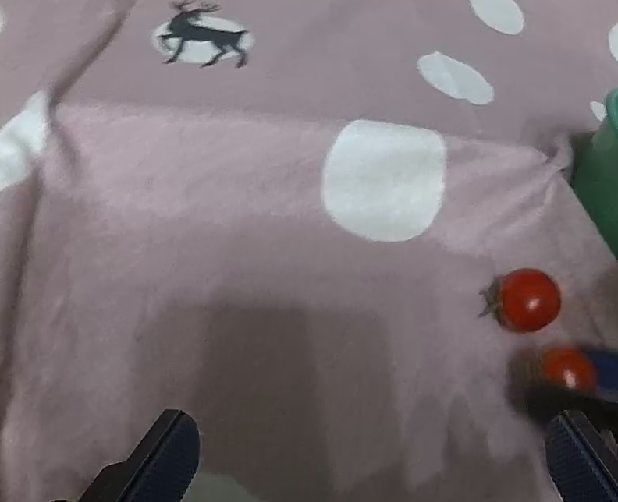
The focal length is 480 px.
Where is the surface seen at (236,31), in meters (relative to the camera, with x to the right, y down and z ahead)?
(-0.056, -0.158, 0.320)

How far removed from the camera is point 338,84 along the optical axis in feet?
0.994

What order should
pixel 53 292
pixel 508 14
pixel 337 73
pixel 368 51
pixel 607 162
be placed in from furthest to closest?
pixel 508 14
pixel 368 51
pixel 337 73
pixel 607 162
pixel 53 292

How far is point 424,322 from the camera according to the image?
7.89 inches

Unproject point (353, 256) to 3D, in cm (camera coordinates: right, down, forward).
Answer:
(2.0, 0.2, 21.7)

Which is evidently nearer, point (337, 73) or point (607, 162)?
point (607, 162)

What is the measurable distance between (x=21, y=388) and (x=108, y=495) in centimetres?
8.2

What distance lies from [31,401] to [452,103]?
31.8cm

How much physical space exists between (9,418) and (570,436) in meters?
0.157

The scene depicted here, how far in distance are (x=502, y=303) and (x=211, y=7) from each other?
304 millimetres

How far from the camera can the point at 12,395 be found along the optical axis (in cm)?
12.9

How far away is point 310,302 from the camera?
19.5 cm

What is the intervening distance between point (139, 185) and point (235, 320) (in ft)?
0.242

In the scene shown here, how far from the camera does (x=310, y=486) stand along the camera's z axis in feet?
0.478

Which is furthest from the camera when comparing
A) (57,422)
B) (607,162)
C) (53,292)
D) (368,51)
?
(368,51)

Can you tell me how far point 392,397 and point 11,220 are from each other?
15.7 centimetres

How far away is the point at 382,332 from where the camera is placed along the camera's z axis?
19.3cm

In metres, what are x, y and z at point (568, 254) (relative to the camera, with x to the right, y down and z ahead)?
(0.134, 0.000, 0.224)

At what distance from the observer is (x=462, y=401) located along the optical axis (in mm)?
178

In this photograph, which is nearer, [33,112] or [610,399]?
[610,399]

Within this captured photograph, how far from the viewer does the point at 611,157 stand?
22.7 cm

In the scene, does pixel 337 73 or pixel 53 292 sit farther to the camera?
pixel 337 73

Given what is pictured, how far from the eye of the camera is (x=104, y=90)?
8.83 inches
